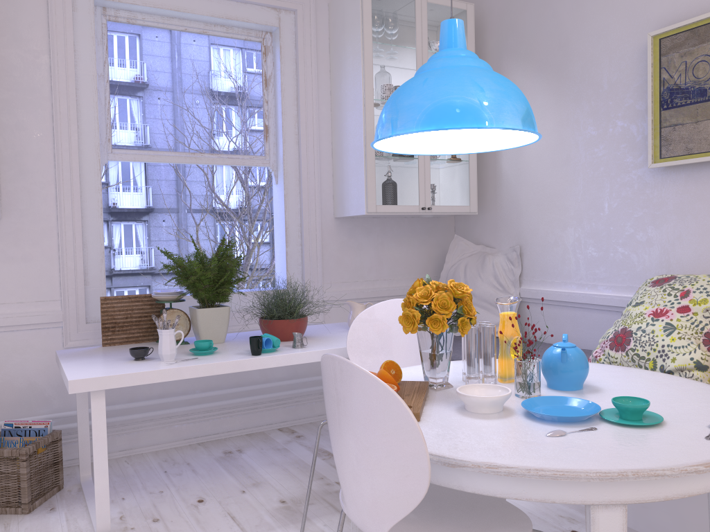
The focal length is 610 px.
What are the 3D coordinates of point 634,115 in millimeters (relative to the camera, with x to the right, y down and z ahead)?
(1376, -742, 3024)

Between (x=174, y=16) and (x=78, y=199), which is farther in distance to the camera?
(x=174, y=16)

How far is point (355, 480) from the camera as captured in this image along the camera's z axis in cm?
133

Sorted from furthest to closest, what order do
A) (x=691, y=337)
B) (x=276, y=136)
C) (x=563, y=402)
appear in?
(x=276, y=136) > (x=691, y=337) > (x=563, y=402)

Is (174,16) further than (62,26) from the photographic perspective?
Yes

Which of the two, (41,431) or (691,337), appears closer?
(691,337)

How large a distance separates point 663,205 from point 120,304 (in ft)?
8.59

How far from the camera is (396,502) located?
1265mm

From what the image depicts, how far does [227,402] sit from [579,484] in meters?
2.53

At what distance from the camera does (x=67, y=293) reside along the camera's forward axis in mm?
3092

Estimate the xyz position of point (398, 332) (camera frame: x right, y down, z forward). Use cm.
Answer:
(18, 28, 256)

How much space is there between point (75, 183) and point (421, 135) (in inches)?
72.5

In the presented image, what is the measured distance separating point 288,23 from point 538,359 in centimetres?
273

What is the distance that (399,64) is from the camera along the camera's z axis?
3.56 meters

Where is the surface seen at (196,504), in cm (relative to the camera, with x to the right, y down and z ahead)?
(-66, 100, 258)

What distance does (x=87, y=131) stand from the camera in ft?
10.4

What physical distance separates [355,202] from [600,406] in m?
2.23

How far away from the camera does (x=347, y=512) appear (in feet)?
4.68

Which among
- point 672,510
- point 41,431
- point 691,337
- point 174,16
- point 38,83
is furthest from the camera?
point 174,16

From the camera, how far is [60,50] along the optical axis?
3.05 m

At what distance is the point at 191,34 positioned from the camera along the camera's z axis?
351cm

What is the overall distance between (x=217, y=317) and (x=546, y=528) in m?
1.65

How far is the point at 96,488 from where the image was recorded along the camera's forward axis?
2.28 meters
